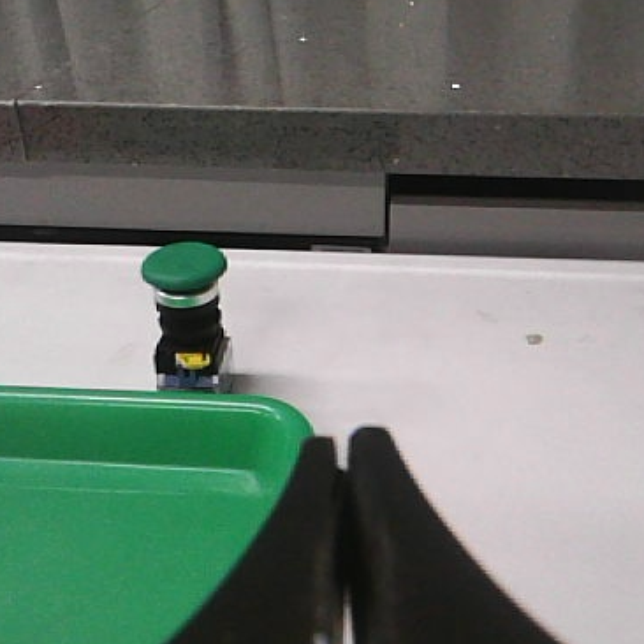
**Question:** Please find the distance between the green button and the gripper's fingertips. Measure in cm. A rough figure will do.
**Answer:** About 28 cm.

